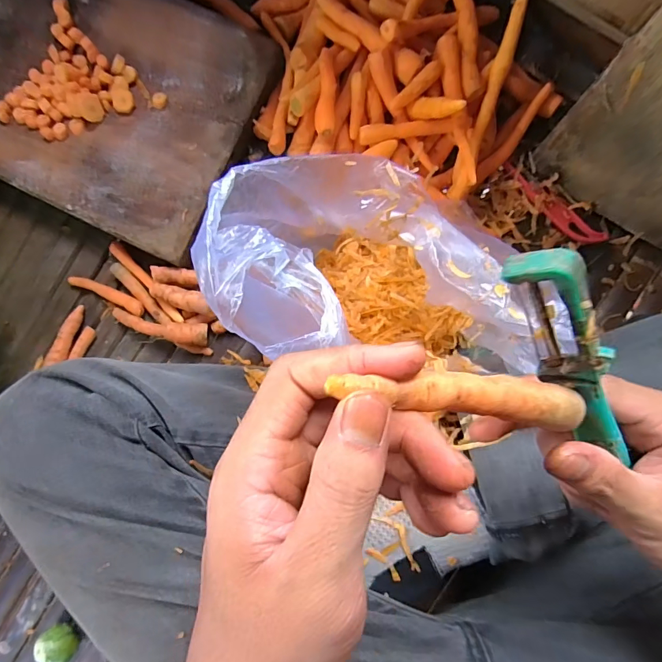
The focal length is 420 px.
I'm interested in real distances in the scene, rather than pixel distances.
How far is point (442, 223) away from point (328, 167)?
85mm

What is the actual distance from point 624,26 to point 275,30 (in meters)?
0.300

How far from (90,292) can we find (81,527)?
25.8 cm

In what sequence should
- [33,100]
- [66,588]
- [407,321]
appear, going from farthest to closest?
[33,100] → [407,321] → [66,588]

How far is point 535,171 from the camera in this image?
1.417 feet

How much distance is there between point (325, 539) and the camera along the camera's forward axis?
0.109m

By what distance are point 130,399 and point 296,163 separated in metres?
0.183

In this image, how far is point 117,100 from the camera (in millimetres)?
411

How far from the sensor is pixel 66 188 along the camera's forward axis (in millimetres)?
395

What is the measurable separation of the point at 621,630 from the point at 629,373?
16.7 cm

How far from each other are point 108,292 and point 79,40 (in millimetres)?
236

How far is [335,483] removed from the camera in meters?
0.113

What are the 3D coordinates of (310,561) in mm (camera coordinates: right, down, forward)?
(-6, 63, 108)

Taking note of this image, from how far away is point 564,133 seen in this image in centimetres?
39.8

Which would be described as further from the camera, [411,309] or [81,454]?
[411,309]

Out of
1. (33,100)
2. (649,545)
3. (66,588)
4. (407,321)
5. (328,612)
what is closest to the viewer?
(328,612)

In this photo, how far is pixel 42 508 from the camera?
24.0cm

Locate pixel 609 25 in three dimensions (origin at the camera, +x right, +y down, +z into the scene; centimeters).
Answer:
(22.6, -24.9, 40.4)

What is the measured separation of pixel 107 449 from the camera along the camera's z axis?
0.255m

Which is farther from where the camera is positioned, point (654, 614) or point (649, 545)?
point (654, 614)

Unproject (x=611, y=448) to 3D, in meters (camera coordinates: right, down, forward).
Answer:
(0.128, 0.056, 0.202)

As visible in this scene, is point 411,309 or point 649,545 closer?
point 649,545

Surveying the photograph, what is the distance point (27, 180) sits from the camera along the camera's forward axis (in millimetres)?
395
